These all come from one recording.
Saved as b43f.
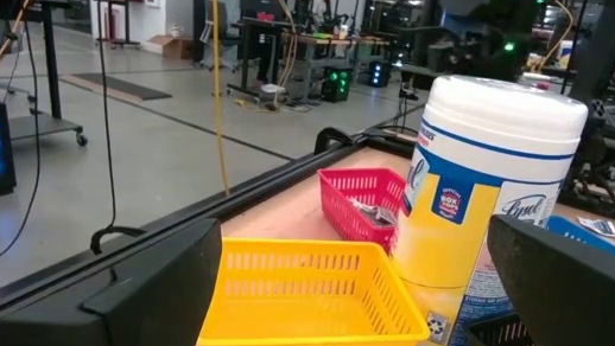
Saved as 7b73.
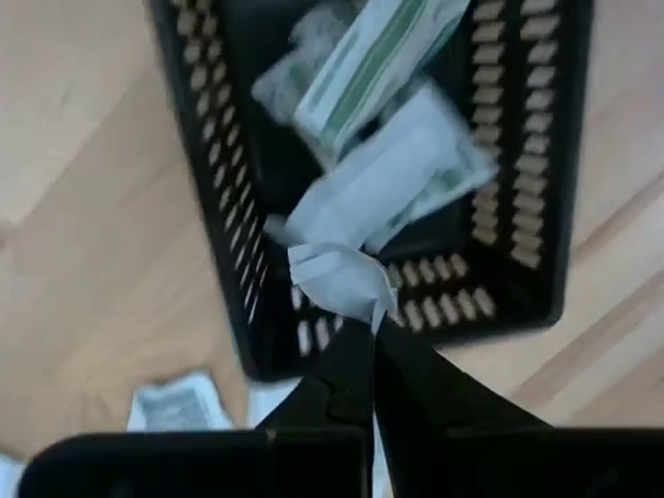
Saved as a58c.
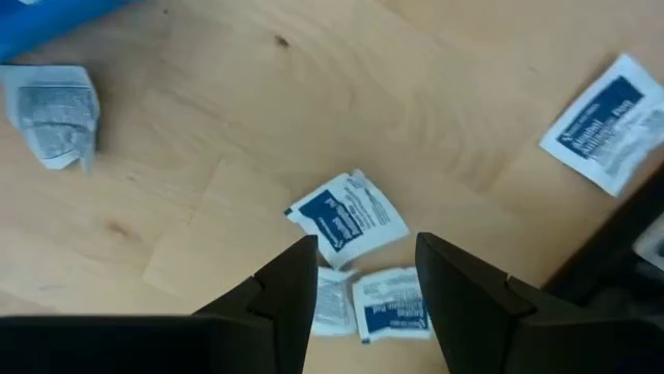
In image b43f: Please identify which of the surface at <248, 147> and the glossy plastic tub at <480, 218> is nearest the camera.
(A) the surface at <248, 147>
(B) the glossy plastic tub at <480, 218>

B

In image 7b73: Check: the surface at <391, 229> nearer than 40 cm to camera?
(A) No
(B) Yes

B

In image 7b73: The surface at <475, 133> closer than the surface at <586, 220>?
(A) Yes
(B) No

A

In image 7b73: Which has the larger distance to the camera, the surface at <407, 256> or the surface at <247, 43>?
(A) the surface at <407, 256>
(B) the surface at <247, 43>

A

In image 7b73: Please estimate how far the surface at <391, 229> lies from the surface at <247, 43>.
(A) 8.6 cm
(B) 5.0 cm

A

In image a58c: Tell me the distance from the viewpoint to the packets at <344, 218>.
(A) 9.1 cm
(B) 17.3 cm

B

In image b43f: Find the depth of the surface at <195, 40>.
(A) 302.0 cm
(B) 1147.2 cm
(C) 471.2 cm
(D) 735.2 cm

C

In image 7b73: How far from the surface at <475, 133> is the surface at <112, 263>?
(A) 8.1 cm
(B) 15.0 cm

B

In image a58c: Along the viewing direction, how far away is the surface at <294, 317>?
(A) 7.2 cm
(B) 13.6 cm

A

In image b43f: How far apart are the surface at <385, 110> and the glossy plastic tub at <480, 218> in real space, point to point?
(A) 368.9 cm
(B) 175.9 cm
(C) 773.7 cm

A

